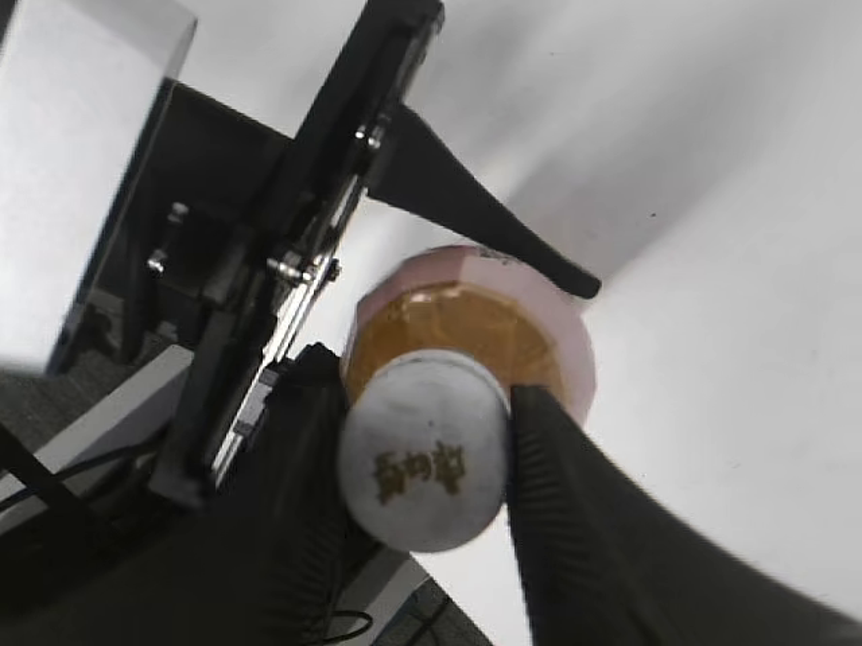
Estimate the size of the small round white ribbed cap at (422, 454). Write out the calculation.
True size ≈ 3.1 cm
Edge pixels: (420, 551), (425, 350)
Size in the image = √((425 − 420)² + (551 − 350)²) = 201 px
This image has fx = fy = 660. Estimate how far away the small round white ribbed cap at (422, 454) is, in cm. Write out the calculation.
Depth = focal length × true size / size in the image = 660 × 3.1 / 201 = 10.2 cm
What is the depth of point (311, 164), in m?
0.15
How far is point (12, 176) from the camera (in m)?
0.09
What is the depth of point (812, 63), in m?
0.28
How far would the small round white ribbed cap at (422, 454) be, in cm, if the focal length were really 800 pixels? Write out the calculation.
Depth = focal length × true size / size in the image = 800 × 3.1 / 201 = 12.3 cm
